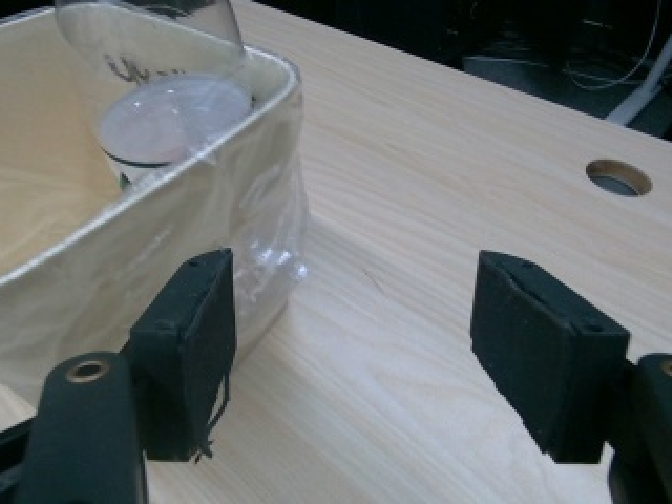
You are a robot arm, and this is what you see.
* **distant one of point [435, 284], point [143, 297]:** Point [435, 284].
* **dist point [28, 114] to point [143, 297]:** 16cm.
* **point [30, 358] z distance from camera:** 13cm.
* **est. distance point [112, 320] to point [557, 206]:** 33cm.
* **farthest of point [557, 206] and point [112, 320]:** Point [557, 206].
